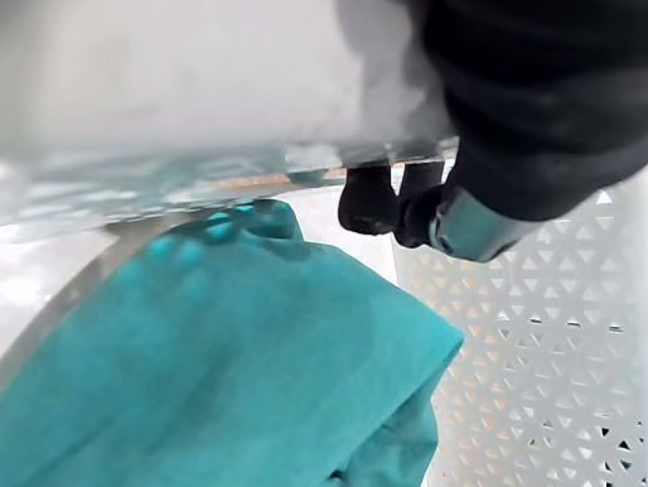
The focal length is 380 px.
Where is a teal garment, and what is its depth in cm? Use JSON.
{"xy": [192, 371], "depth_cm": 12.8}
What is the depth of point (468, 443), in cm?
21.9
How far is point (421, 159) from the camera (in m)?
0.097
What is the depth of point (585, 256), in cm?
16.9
